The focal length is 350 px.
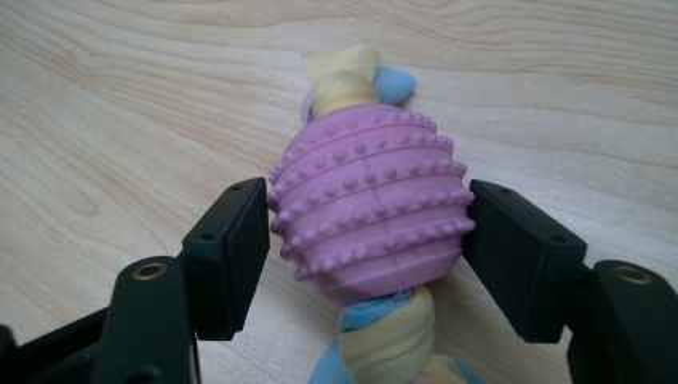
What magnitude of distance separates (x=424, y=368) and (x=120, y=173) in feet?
0.489

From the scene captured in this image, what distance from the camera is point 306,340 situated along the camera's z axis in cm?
12.4

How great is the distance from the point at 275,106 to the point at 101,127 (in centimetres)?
8.8

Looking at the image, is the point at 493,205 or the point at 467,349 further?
the point at 467,349

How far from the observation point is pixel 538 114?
0.439 ft

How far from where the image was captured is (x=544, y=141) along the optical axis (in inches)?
5.14

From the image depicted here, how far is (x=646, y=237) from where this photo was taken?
0.380ft

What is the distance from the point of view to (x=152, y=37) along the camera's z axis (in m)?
0.178

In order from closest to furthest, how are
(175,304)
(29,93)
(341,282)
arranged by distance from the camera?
(175,304), (341,282), (29,93)

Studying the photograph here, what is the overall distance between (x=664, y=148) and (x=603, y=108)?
0.024m

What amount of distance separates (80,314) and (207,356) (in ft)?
0.192

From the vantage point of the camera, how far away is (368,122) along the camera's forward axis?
0.082m

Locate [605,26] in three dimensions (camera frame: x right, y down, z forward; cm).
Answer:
(10.8, -6.7, 14.0)

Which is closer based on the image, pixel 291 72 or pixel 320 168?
pixel 320 168

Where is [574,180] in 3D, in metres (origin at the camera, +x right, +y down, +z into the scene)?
(0.086, -0.004, 0.125)

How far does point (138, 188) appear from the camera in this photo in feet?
0.501

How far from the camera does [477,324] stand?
0.384 feet

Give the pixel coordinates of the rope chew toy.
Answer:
(368, 216)
